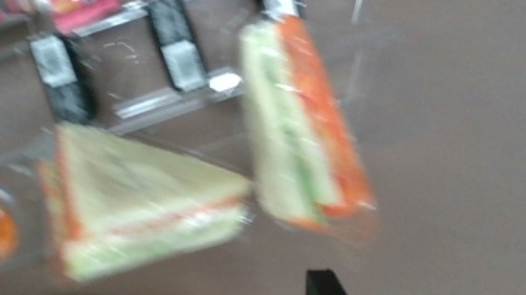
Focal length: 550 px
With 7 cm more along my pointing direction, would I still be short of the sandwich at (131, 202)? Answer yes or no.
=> yes
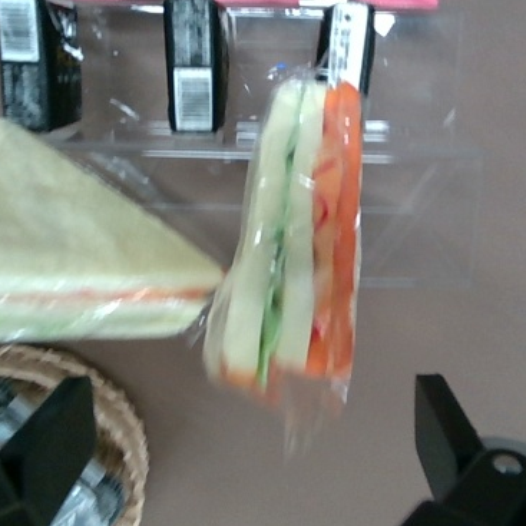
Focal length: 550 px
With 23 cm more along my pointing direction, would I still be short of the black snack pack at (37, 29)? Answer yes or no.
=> no
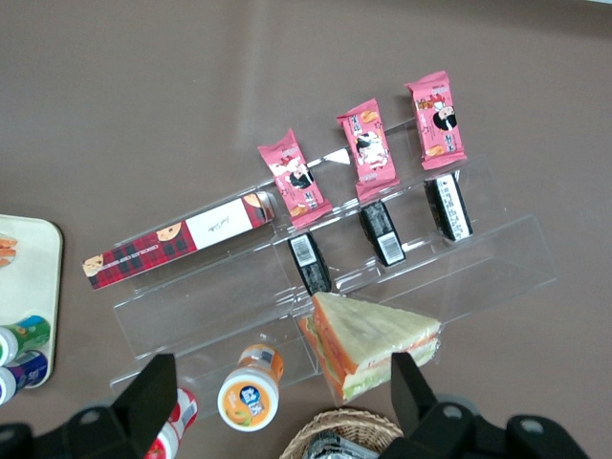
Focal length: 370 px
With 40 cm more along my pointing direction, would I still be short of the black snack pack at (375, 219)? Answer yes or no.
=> no
